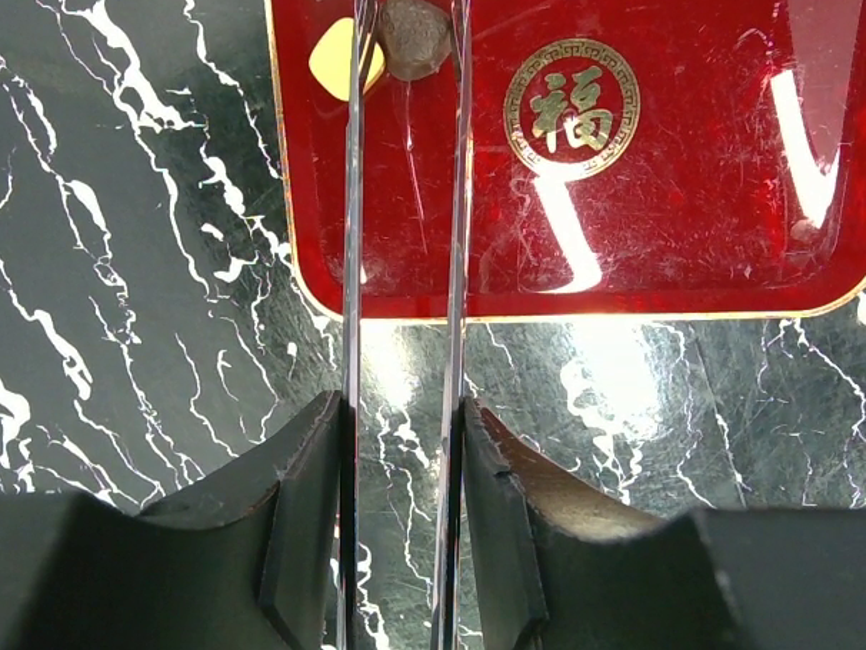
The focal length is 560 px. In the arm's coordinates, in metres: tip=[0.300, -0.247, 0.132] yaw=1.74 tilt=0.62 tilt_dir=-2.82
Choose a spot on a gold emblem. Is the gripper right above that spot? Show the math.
Gold emblem: pixel (572, 105)
Going straight down, the gripper lands at: (430, 324)
Offset right in the picture ~ 0.055 m
Offset up in the picture ~ 0.093 m
Picture right, in the arm's axes = (cos(yaw), sin(yaw)) = (cos(1.74), sin(1.74)) = (-0.168, 0.986)
Picture up, in the arm's axes = (-sin(yaw), cos(yaw)) = (-0.986, -0.168)
Move = offset right * picture right + offset up * picture up = 0.055 * (-0.168, 0.986) + 0.093 * (-0.986, -0.168) = (-0.101, 0.039) m
Target = tip + move = (0.300, -0.247) + (-0.101, 0.039) = (0.199, -0.208) m
Length of the move = sqrt((-0.101)**2 + 0.039**2) = 0.108 m
Lined up (within 0.02 m)? 0.108 >= 0.02, so no
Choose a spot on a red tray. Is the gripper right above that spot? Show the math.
Red tray: pixel (670, 136)
Going straight down, the gripper lands at: (430, 324)
Offset right in the picture ~ 0.097 m
Offset up in the picture ~ 0.081 m
Picture right, in the arm's axes = (cos(yaw), sin(yaw)) = (cos(1.74), sin(1.74)) = (-0.168, 0.986)
Picture up, in the arm's axes = (-sin(yaw), cos(yaw)) = (-0.986, -0.168)
Move = offset right * picture right + offset up * picture up = 0.097 * (-0.168, 0.986) + 0.081 * (-0.986, -0.168) = (-0.096, 0.082) m
Target = tip + move = (0.300, -0.247) + (-0.096, 0.082) = (0.204, -0.165) m
Length of the move = sqrt((-0.096)**2 + 0.082**2) = 0.126 m
Lined up (within 0.02 m)? 0.126 >= 0.02, so no
